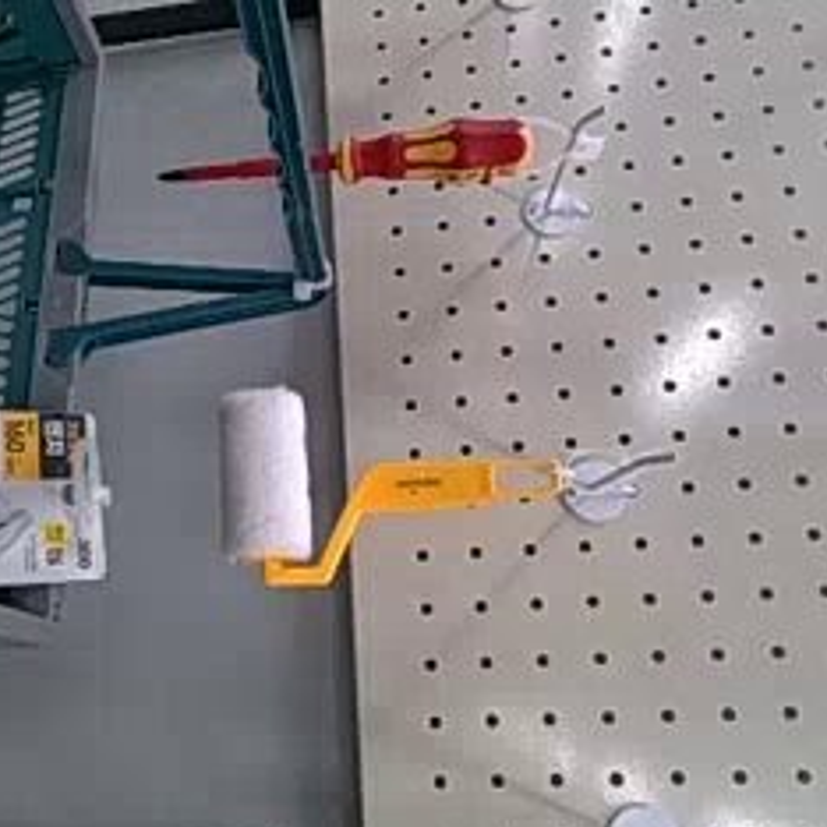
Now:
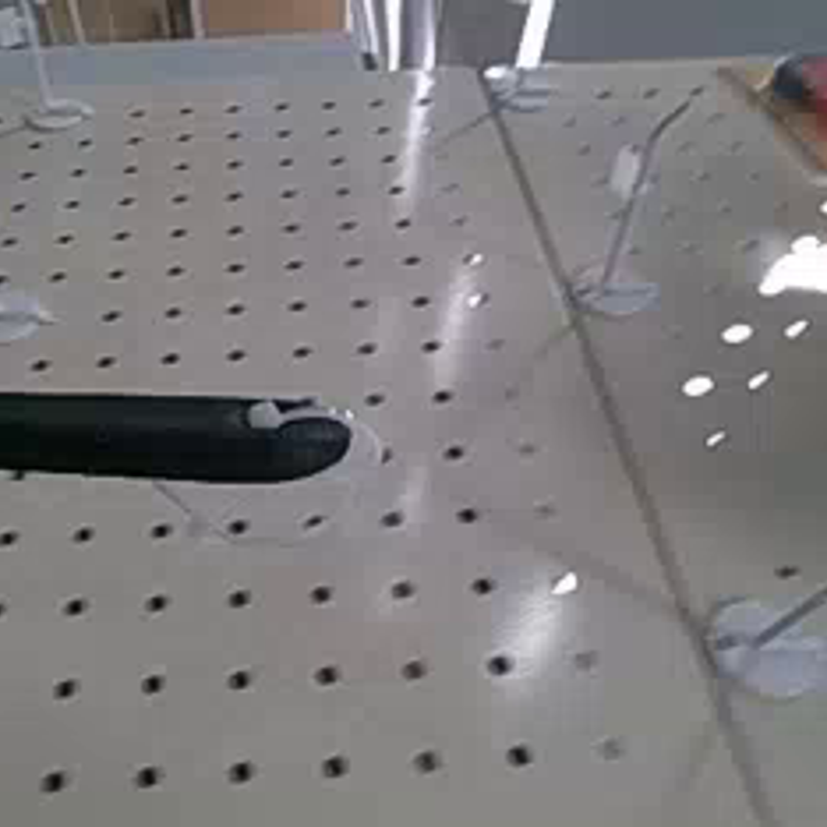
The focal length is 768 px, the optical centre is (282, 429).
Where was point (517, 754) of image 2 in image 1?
out of view
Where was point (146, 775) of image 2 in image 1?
[752, 536]
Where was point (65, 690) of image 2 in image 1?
[686, 488]
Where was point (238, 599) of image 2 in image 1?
[790, 428]
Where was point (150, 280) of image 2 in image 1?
[658, 171]
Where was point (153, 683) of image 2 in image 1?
[743, 483]
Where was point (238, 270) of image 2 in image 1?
[727, 155]
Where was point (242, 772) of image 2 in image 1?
[811, 533]
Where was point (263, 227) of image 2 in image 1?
[743, 111]
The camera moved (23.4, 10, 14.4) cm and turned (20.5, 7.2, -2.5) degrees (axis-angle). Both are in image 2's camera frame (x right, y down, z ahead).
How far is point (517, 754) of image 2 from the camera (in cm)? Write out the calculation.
Match in image 1: out of view, so can't triangulate
Depth ≈ 23.9 cm
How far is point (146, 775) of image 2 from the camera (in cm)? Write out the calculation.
Match in image 1: (752, 536)
Lens distortion: small
With the camera's turn undone = (752, 536) rotated by (-20.5, -7.2, 2.5) degrees = (665, 846)
Shift in x = 665 - 146 = 519 px
Pixels from centre = 665 - 282 = 383 px
Depth = (focal length * move right - pixels from centre * move ahead) / shift = (768 * 23.4 - 383 * 14.4) / 519 = (17971.2 - 5515.2) / 519 = 12456 / 519 = 24.0 cm
